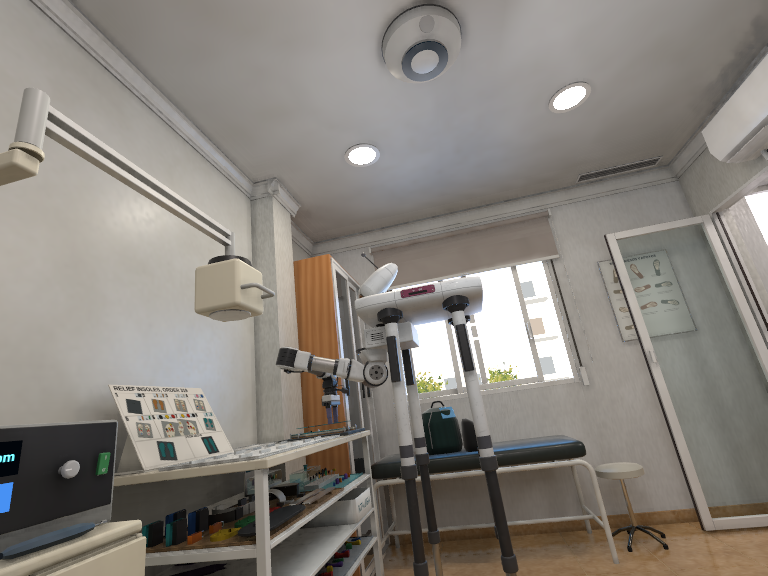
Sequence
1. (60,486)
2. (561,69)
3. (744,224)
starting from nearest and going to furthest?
(60,486)
(561,69)
(744,224)

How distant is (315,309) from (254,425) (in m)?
0.78

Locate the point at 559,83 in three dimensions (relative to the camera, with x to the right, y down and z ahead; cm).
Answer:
(91.2, -106.2, 201.8)

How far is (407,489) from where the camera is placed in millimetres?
1327

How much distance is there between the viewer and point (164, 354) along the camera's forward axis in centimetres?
155.3

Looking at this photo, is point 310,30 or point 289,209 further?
point 289,209

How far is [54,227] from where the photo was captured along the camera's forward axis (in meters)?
1.21

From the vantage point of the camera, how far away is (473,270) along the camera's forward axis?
308.4 cm

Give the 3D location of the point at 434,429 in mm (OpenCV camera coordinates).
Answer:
(316, 885, 2430)

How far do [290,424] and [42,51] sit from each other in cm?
186.8

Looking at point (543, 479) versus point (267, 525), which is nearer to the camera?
point (267, 525)

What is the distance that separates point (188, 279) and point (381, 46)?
1344mm

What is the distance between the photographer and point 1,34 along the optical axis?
116.1cm

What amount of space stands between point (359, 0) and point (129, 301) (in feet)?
4.68

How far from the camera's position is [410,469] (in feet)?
4.37

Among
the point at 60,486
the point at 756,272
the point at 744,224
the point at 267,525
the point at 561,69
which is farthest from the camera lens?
the point at 744,224

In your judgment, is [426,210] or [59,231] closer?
[59,231]

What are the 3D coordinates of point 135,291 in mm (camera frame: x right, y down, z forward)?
(-940, 13, 1470)

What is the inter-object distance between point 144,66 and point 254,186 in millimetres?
928

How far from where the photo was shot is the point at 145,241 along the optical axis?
1.57 metres

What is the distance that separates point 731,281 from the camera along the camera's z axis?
2497 mm

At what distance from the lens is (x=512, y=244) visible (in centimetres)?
307.3

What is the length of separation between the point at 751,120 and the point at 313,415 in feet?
9.25
